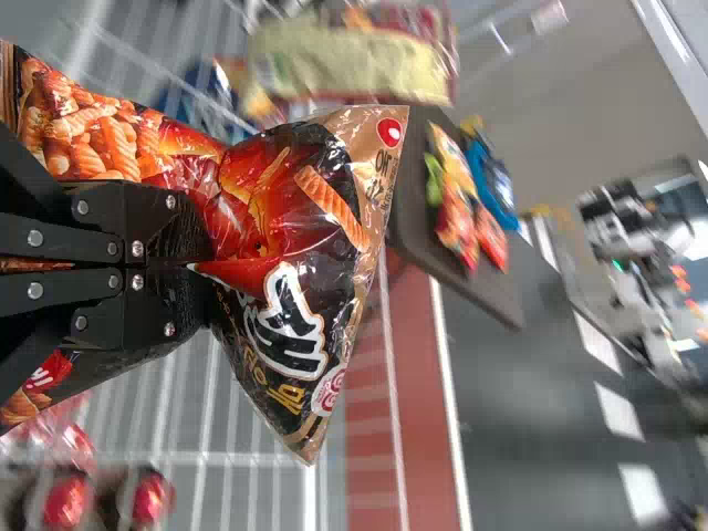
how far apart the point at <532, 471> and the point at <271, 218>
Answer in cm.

335.5 centimeters

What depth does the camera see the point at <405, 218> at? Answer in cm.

107.5 centimeters

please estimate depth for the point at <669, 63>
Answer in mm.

275 millimeters

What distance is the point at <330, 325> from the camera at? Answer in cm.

17.2 centimeters

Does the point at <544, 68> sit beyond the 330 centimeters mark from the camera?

No

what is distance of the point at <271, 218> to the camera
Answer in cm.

16.9 centimeters

